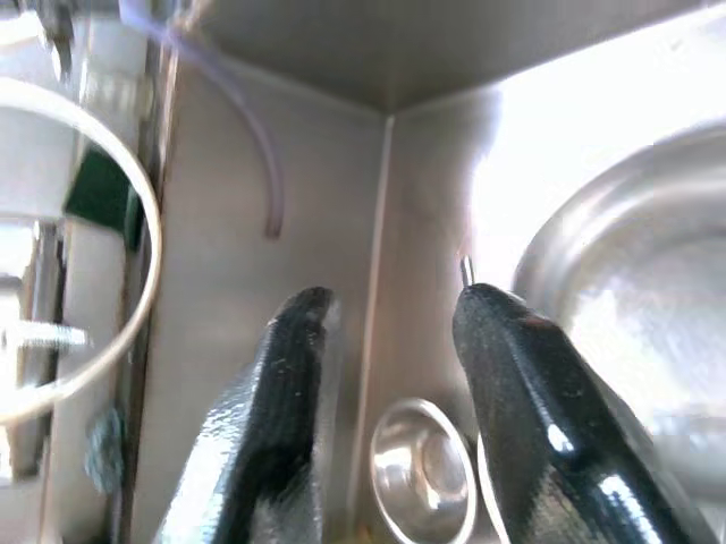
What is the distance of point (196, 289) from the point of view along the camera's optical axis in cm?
37.8

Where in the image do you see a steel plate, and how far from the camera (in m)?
[619,296], 0.287 m

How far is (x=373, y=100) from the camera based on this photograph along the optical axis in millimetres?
414

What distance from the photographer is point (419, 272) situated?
16.67 inches

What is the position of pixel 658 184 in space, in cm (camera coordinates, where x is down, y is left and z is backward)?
(-4.9, -17.3, -26.6)

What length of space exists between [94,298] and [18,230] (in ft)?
0.24

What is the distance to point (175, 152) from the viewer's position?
36.6 cm

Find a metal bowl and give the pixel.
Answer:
(422, 470)

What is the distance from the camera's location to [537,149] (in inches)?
13.26

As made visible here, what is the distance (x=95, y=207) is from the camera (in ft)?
1.20

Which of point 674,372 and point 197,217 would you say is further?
point 197,217

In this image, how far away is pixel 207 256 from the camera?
38.2 cm

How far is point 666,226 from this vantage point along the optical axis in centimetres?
26.6

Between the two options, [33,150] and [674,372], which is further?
[33,150]

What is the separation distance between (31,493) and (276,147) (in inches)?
13.34

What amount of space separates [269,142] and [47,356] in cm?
24.6

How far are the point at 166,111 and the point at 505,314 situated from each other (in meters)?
0.36

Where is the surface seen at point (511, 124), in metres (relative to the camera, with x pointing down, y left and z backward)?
(-0.113, -0.114, -0.356)

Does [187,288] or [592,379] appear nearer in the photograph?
[592,379]
